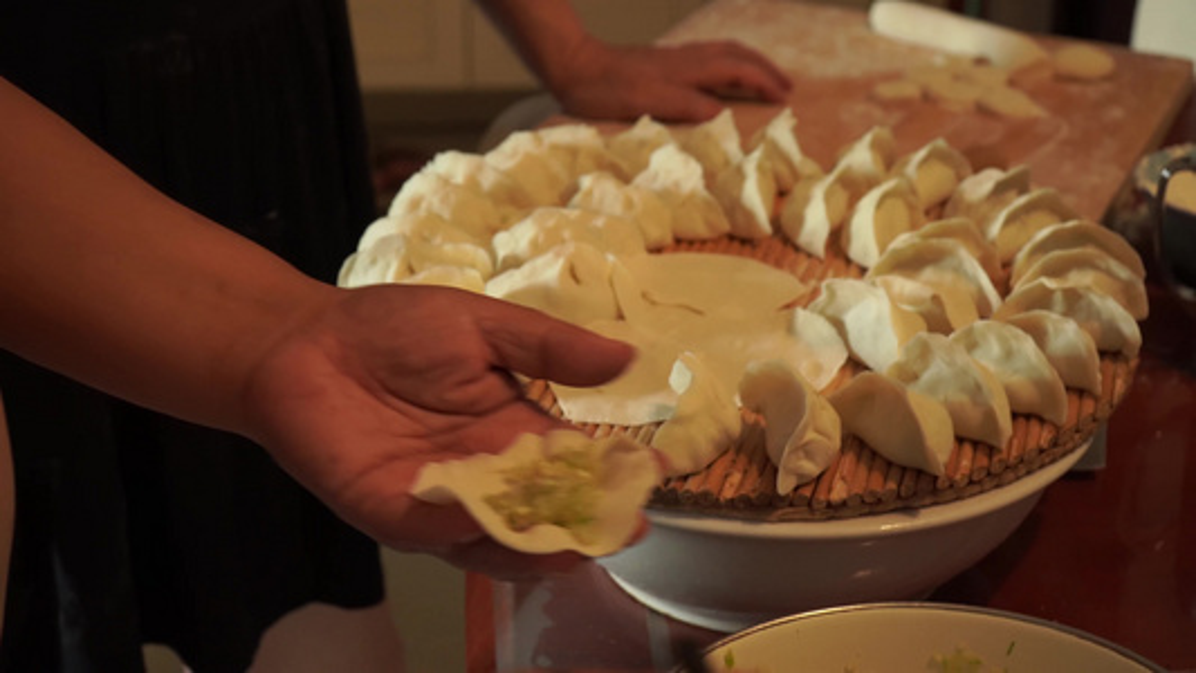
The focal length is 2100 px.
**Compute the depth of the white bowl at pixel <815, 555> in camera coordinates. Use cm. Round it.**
88 cm

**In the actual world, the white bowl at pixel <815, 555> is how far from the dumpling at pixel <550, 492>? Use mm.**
119 mm

